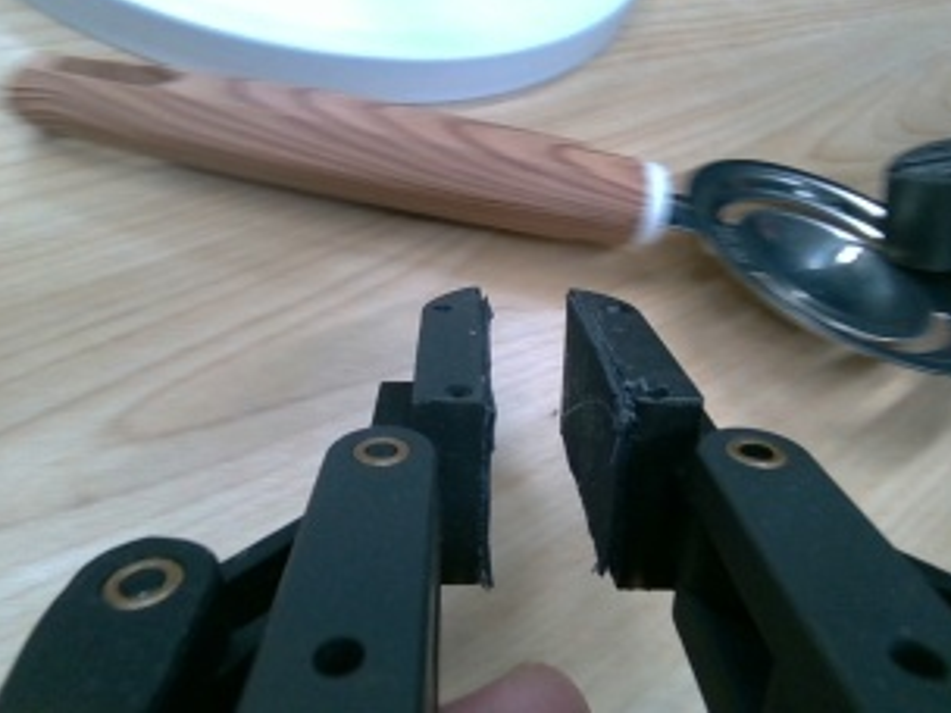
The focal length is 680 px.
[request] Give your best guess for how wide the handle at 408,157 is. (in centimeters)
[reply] about 1.8 cm
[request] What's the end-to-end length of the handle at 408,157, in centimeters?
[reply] about 12.2 cm
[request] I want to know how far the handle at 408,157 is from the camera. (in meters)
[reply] about 0.125 m
